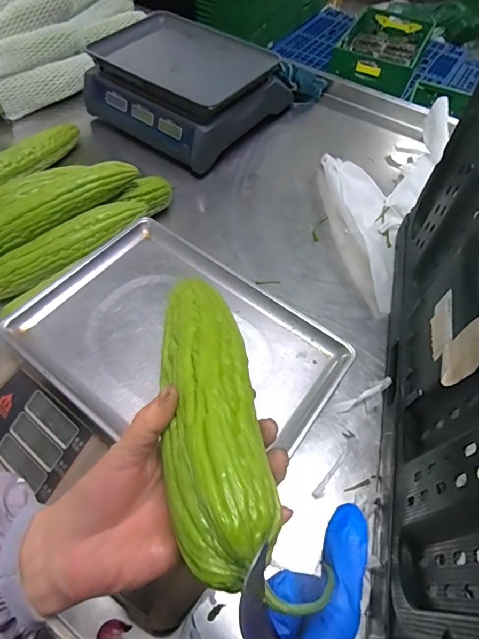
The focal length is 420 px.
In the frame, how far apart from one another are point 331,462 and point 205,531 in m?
0.380

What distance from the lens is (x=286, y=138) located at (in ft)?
2.838

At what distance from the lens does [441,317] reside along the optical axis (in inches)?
17.83

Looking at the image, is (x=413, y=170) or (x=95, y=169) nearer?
(x=95, y=169)

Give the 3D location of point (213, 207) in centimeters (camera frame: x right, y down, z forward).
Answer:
(-4.8, -20.8, 75.6)

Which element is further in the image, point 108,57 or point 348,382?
point 108,57

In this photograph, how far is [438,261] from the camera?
0.520 meters

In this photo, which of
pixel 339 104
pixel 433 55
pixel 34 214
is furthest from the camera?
pixel 433 55

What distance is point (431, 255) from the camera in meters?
0.549

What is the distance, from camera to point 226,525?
18.5cm

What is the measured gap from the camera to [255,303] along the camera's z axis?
0.523 meters

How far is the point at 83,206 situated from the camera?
607 mm

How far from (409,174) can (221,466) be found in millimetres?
768

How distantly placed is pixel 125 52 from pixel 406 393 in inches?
31.75

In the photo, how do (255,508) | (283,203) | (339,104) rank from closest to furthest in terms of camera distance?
1. (255,508)
2. (283,203)
3. (339,104)

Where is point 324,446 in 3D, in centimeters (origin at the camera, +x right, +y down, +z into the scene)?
(10.8, 16.0, 54.6)

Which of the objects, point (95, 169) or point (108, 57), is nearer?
point (95, 169)

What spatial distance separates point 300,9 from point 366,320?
2302mm

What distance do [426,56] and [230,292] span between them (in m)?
2.395

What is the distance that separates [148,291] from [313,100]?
0.678 m

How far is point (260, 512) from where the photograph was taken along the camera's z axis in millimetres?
193

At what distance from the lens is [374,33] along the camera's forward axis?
6.934 ft

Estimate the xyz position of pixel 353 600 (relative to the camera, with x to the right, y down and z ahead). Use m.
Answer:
(0.051, 0.127, 0.201)
